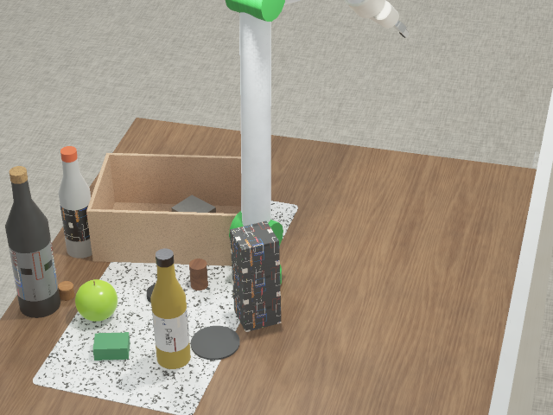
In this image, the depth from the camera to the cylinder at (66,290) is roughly 242 cm.
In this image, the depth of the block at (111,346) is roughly 229 cm.
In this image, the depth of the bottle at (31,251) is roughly 231 cm.
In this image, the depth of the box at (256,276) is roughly 228 cm.
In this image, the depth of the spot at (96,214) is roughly 246 cm.
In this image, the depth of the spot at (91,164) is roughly 412 cm.
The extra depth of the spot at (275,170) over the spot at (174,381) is 52 cm.
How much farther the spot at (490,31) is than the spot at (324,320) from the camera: 240 cm.
